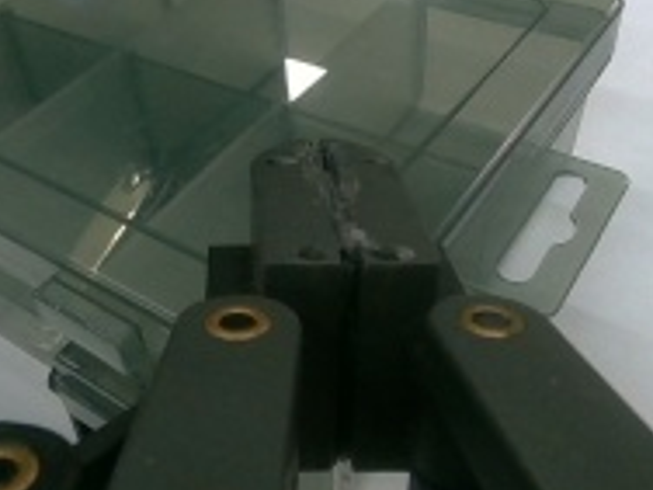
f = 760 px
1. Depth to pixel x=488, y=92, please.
16.3 cm
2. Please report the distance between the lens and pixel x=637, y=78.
23.6 cm
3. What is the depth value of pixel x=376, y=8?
19.9 cm
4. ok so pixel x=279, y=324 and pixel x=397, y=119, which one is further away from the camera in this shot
pixel x=397, y=119
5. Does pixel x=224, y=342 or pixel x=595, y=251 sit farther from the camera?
pixel x=595, y=251
